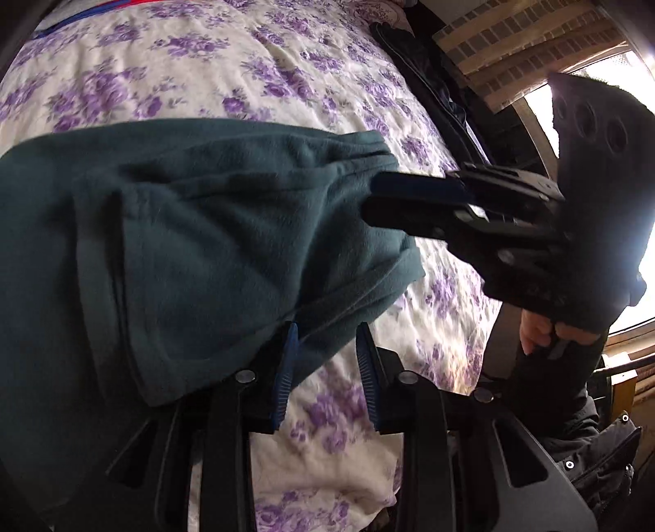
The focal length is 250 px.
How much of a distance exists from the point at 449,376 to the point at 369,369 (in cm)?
15.7

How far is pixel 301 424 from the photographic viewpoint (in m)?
0.111

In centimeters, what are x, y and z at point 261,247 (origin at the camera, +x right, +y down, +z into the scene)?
(-3.0, -1.0, 11.5)

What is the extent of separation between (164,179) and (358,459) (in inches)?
7.30

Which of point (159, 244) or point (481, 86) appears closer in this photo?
point (159, 244)

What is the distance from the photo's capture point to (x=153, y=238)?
86 millimetres

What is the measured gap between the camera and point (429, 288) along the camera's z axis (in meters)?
0.210

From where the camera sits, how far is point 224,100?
132mm

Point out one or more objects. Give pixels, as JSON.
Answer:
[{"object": "bright window", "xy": [543, 113]}]

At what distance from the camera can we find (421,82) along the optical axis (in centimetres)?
35.1

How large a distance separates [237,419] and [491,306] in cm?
35.3

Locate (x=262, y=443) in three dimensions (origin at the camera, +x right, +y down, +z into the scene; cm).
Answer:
(-3.1, 8.5, 9.8)

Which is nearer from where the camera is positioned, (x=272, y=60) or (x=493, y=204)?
(x=493, y=204)

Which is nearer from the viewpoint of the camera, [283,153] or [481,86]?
[283,153]

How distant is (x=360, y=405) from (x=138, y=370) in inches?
4.64

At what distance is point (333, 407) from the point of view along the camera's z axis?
0.405ft

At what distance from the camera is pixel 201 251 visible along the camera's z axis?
100 mm

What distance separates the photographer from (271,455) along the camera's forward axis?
0.321 feet
